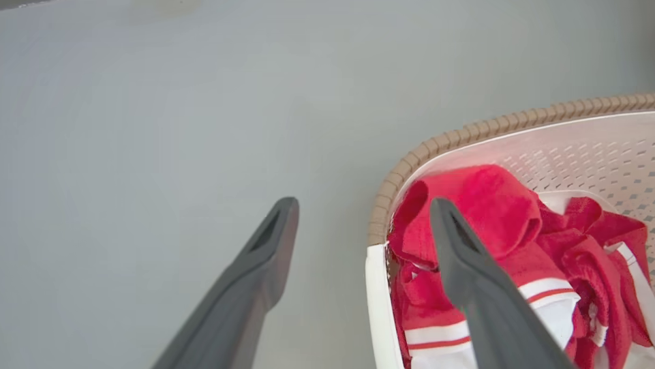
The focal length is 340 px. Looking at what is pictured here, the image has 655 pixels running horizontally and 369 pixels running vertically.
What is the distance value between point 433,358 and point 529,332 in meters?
0.146

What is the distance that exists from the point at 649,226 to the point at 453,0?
0.296 metres

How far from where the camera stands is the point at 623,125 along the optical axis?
0.209 meters

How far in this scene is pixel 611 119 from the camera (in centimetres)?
20.5

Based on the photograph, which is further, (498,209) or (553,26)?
(553,26)

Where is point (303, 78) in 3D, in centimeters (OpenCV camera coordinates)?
(-2.4, -10.8, 34.2)

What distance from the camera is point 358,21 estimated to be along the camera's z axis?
0.356 metres

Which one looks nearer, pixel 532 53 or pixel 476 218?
pixel 476 218

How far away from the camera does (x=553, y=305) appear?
0.634 ft

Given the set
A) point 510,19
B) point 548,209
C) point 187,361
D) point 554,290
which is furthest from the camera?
point 510,19

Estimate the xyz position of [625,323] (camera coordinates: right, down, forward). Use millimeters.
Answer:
(227, 107, 229)

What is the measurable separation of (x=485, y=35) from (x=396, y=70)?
11.1cm

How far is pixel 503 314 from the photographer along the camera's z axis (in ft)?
0.219

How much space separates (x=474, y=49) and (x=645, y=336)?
0.306m

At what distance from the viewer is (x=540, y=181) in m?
0.259

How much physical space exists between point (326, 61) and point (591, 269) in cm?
30.0

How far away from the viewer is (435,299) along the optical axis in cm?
19.7

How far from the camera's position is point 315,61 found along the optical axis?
1.138ft

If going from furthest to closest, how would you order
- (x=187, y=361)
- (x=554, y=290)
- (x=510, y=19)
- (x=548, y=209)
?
(x=510, y=19)
(x=548, y=209)
(x=554, y=290)
(x=187, y=361)

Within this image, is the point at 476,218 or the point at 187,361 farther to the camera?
the point at 476,218

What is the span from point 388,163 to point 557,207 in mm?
155

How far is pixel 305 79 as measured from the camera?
0.342 metres

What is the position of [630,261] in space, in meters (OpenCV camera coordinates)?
(0.248, 0.063, 0.246)
